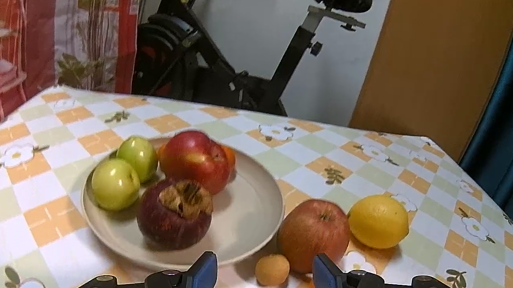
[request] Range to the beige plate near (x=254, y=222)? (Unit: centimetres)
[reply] 28.7 centimetres
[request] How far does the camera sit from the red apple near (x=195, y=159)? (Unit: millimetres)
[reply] 258 millimetres
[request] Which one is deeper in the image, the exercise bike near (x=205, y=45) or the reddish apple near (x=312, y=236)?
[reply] the exercise bike
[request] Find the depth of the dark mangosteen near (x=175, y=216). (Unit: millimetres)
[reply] 206 millimetres
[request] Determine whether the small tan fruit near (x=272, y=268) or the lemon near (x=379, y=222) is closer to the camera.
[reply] the small tan fruit
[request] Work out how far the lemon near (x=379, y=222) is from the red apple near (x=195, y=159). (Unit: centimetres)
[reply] 17.9 centimetres
